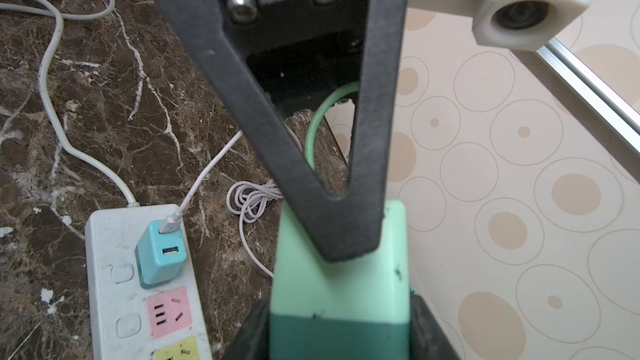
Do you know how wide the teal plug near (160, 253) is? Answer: About 0.045 meters
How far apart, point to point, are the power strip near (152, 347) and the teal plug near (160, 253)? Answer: About 0.073 meters
